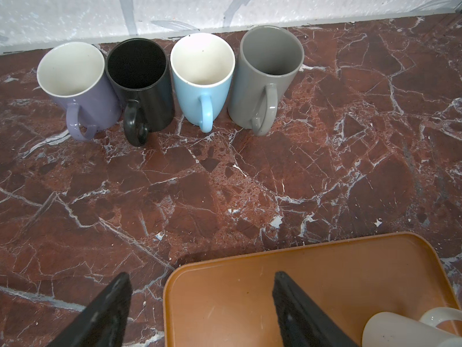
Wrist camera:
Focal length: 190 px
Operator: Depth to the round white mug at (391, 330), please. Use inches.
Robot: approx. 8.8 inches
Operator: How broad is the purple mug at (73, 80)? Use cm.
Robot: approx. 7.1 centimeters
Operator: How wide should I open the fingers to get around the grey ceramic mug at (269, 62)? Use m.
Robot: approx. 0.069 meters
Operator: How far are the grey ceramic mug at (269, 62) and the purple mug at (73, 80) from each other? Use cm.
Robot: approx. 29.5 centimeters
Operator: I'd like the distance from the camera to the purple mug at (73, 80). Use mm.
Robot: approx. 295 millimeters
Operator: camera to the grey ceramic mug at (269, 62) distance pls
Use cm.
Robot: approx. 28.0 centimeters
